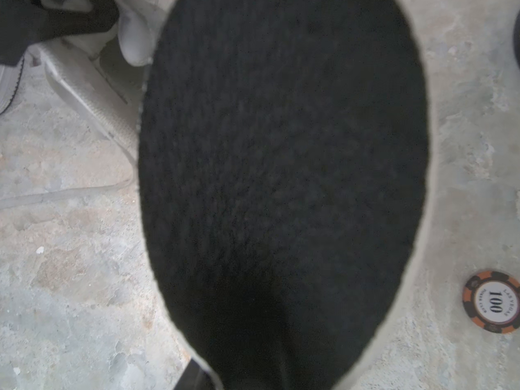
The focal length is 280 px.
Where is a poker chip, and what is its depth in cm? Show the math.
Location: (496, 306)
Edge pixels: (483, 328), (508, 275)
Apparent size = sqrt((508 - 483)^2 + (328 - 275)^2) = 59 px
Physical size ≈ 4.0 cm
Distance from the camera = focal length * physical size / apparent size = 280 * 4.0 / 59 = 19.0 cm
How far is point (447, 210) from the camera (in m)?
0.213
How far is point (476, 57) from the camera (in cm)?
22.2
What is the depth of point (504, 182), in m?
0.208
